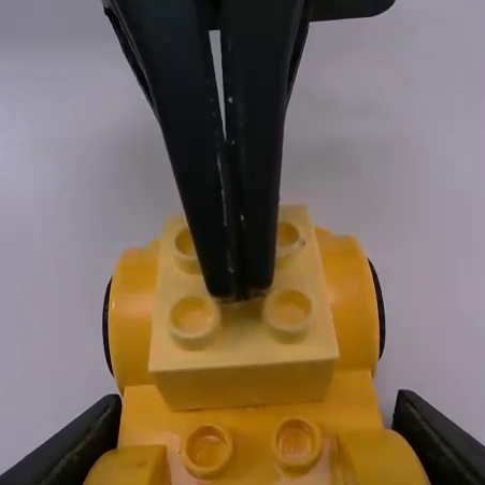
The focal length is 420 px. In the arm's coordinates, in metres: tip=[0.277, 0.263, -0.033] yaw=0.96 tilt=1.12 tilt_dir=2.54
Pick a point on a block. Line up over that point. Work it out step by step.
Block: pixel (265, 350)
Where the gripper would land: (261, 417)
Gap right in the image ≈ 0.001 m
Gap up in the image ≈ 0.001 m
Image right, in the arm's axes = (cos(yaw), sin(yaw)) = (cos(0.96), sin(0.96)) = (0.574, 0.819)
Image up, in the arm's axes = (-sin(yaw), cos(yaw)) = (-0.819, 0.574)
Move = gap right · image right + gap up · image up = 0.001 · (0.574, 0.819) + 0.001 · (-0.819, 0.574) = (0.000, 0.001) m
New position = tip + move = (0.277, 0.263) + (0.000, 0.001) = (0.277, 0.264) m
Distance to move = √(0.000² + 0.001²) = 0.001 m
Lined up before moving (within 0.02 m)? 0.001 < 0.02, so yes
